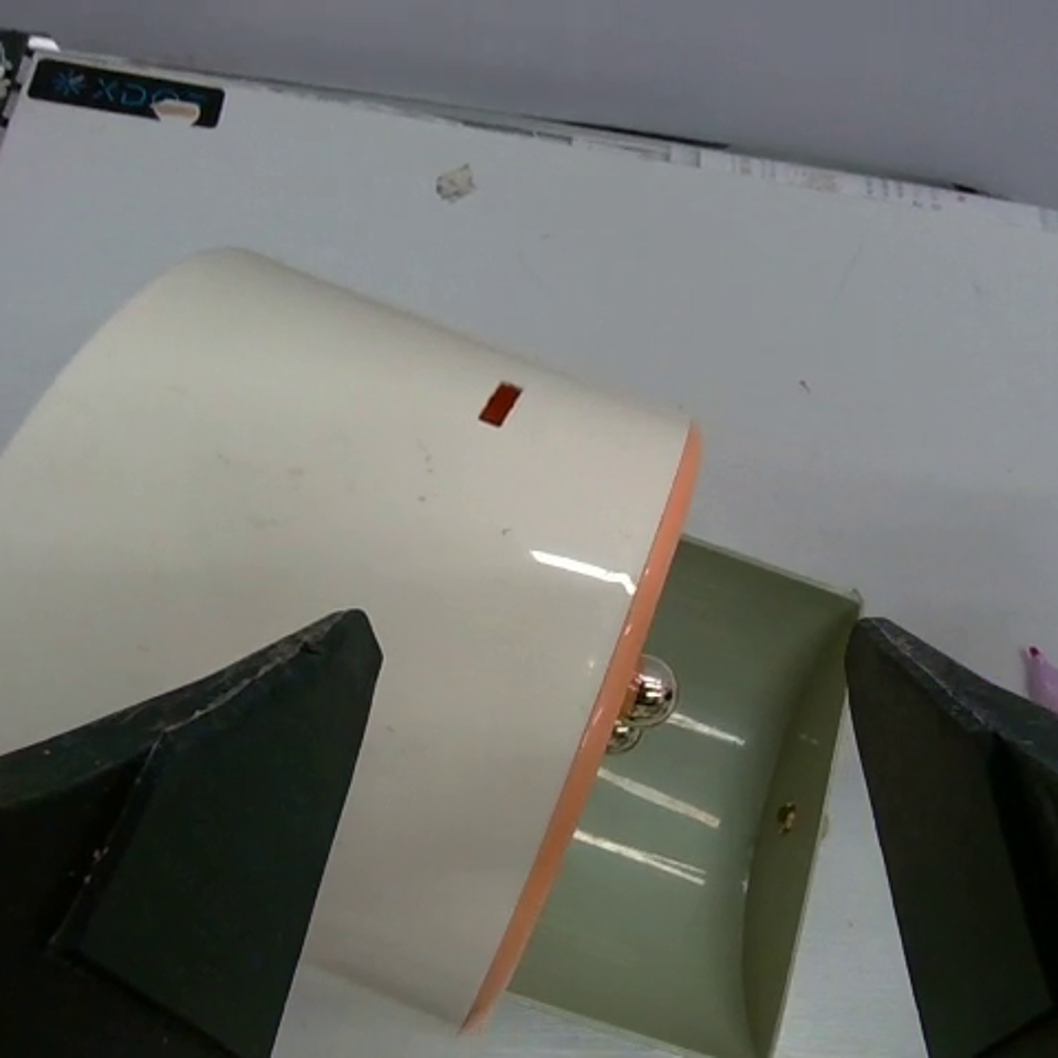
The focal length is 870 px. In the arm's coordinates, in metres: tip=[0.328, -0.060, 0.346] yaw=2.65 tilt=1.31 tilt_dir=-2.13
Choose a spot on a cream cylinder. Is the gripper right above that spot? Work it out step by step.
Cream cylinder: pixel (281, 596)
Going straight down, the gripper lands at: (547, 720)
Gap right in the picture ≈ -0.067 m
Gap up in the picture ≈ 0.028 m
Picture right, in the arm's axes = (cos(yaw), sin(yaw)) = (cos(2.65), sin(2.65)) = (-0.882, 0.472)
Picture up, in the arm's axes = (-sin(yaw), cos(yaw)) = (-0.472, -0.882)
Move = gap right * picture right + gap up * picture up = -0.067 * (-0.882, 0.472) + 0.028 * (-0.472, -0.882) = (0.046, -0.056) m
Goal = tip + move = (0.328, -0.060) + (0.046, -0.056) = (0.374, -0.116) m
Distance to move = sqrt(0.046^2 + (-0.056)^2) = 0.072 m
Lined up (within 0.02 m)? 0.072 >= 0.02, so no
